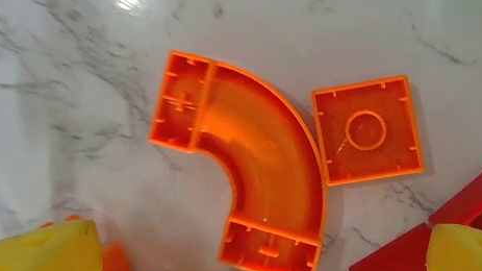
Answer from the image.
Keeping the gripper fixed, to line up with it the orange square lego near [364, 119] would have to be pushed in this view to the left.
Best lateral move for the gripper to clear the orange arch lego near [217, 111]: right.
